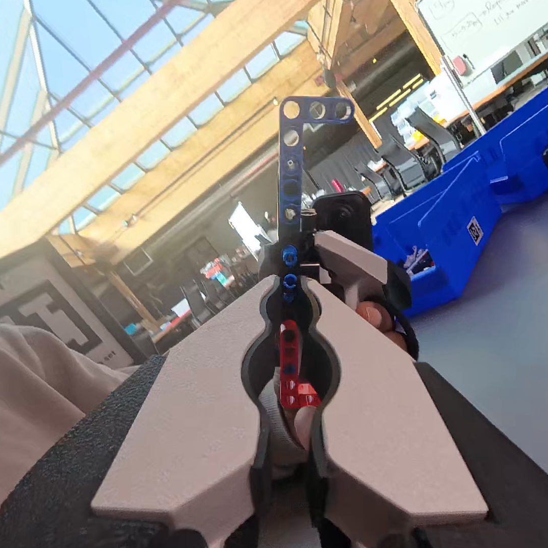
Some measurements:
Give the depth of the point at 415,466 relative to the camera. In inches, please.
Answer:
2.6
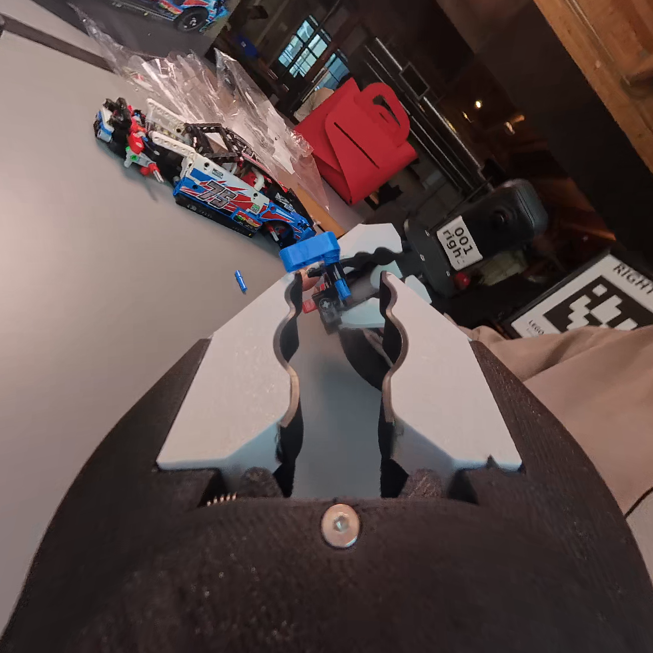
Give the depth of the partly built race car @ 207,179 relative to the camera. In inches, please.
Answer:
12.8
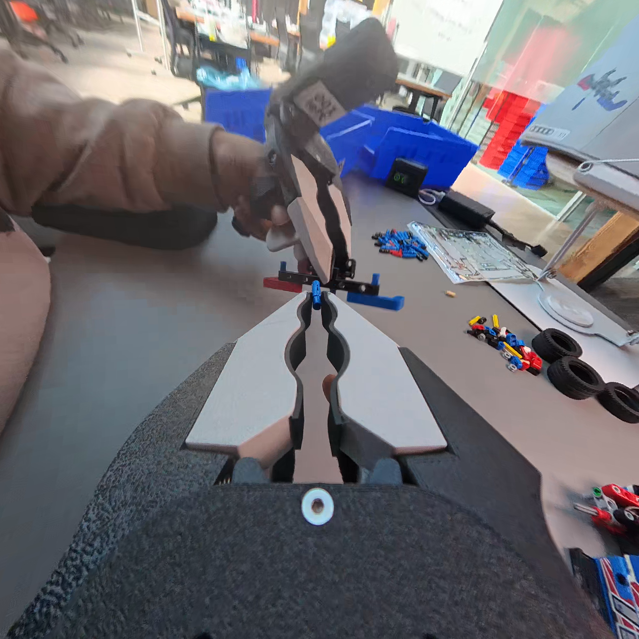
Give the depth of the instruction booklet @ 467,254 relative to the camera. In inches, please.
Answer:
18.3
